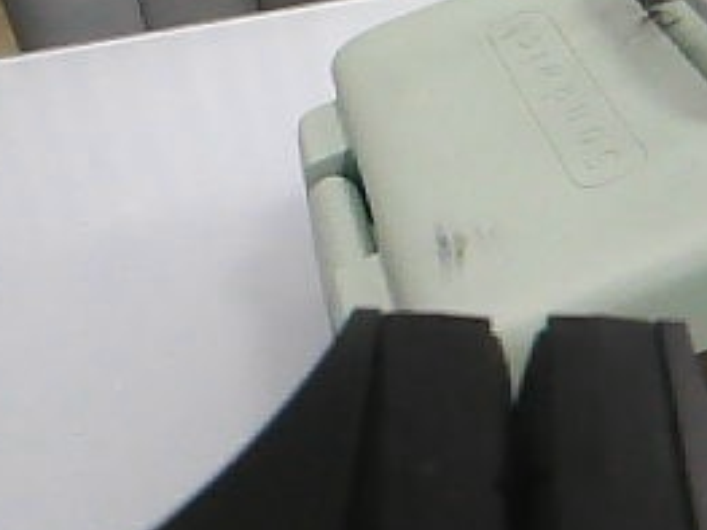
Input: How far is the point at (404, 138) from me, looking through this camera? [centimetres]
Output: 50.5
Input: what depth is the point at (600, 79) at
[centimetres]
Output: 48.0
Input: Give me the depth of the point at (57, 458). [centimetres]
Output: 54.4
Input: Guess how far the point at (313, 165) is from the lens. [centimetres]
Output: 54.5
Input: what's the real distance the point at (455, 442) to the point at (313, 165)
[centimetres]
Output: 44.9
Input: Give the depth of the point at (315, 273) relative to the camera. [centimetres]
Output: 62.9
